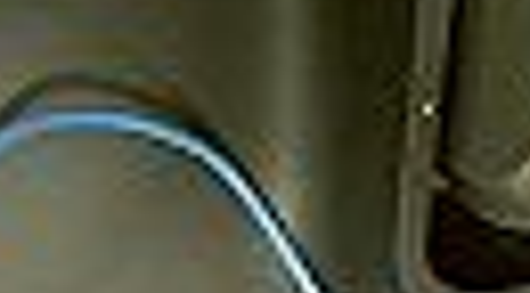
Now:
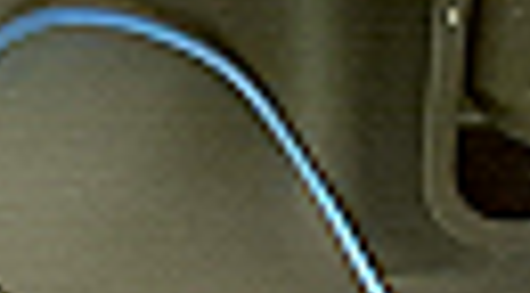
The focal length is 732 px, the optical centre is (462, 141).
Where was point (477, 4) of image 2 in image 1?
[450, 91]
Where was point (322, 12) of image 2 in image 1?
[301, 96]
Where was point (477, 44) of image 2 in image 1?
[450, 129]
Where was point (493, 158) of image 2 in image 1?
[464, 225]
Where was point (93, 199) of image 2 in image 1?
[75, 281]
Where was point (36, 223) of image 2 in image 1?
out of view
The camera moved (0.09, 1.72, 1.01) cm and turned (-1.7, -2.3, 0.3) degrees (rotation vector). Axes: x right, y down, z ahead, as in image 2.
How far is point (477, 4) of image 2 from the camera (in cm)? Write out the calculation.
Same point in image 1: (450, 91)
Lens distortion: small
With the camera's turn undone = (450, 91) rotated by (1.7, 2.3, -0.3) degrees = (479, 69)
Shift in y = 69 − 4 = 65 px
Pixels from centre = 69 − 141 = -72 px
Depth = (focal length × move down − pixels from centre × move ahead) / shift = (732 × 1.72 − (-72) × 1.01) / 65 = (1259.04 − (-72.72)) / 65 = 1331.76 / 65 = 20.5 cm
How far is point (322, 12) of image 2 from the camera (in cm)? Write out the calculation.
Same point in image 1: (301, 96)
Lens distortion: small
With the camera's turn undone = (301, 96) rotated by (1.7, 2.3, -0.3) degrees = (331, 75)
Shift in y = 75 − 12 = 63 px
Pixels from centre = 75 − 141 = -66 px
Depth = (focal length × move down − pixels from centre × move ahead) / shift = (732 × 1.72 − (-66) × 1.01) / 63 = (1259.04 − (-66.66)) / 63 = 1325.7 / 63 = 21.0 cm
